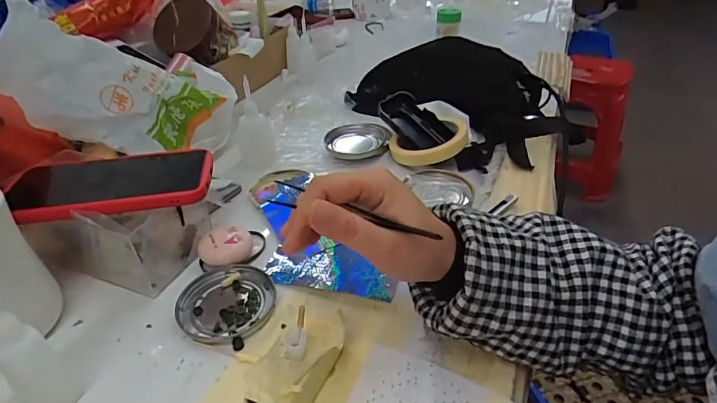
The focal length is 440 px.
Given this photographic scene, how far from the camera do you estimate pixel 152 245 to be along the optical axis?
1.210 feet

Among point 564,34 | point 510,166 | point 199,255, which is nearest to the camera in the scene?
point 199,255

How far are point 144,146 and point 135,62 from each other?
90 mm

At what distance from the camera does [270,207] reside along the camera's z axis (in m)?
0.46

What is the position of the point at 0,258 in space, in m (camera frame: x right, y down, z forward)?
(-0.254, 0.041, 0.307)

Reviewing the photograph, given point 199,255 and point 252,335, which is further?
point 199,255

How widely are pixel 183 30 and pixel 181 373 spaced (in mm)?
586

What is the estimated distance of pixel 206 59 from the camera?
678 mm

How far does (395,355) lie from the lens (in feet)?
1.07

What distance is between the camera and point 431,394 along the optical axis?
0.30 meters

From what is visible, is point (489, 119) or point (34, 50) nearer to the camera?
point (34, 50)

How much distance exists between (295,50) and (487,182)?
1.652 ft

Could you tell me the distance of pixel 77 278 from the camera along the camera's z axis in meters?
0.39

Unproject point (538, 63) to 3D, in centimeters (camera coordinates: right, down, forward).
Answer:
(33.4, -25.5, 80.8)

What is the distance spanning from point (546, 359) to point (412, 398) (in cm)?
9.8

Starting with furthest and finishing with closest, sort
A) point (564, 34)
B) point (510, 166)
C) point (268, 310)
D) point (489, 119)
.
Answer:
point (564, 34) > point (489, 119) > point (510, 166) > point (268, 310)

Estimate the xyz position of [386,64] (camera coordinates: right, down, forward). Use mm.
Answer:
(44, -211, 673)

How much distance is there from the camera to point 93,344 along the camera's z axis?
337mm

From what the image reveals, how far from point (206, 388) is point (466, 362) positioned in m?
0.19

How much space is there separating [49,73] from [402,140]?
0.39m

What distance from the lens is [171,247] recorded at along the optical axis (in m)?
0.39

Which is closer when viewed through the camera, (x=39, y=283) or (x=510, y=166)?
(x=39, y=283)

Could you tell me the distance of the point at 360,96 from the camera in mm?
720
